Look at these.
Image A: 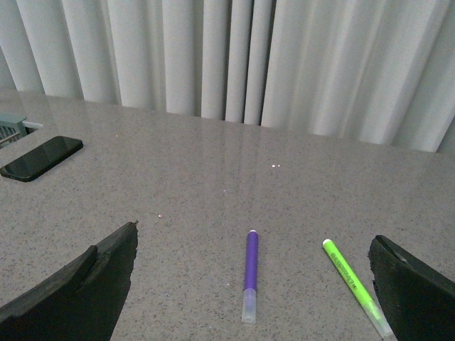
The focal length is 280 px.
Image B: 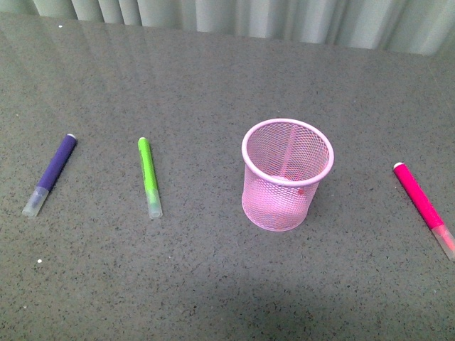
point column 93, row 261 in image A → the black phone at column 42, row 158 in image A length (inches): 22.7
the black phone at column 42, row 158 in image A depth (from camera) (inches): 21.7
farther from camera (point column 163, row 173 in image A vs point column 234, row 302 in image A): point column 163, row 173 in image A
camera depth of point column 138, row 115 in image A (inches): 30.5
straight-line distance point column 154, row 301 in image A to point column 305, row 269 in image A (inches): 7.5
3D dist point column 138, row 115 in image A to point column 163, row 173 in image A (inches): 12.0
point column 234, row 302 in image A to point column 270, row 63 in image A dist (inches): 19.9
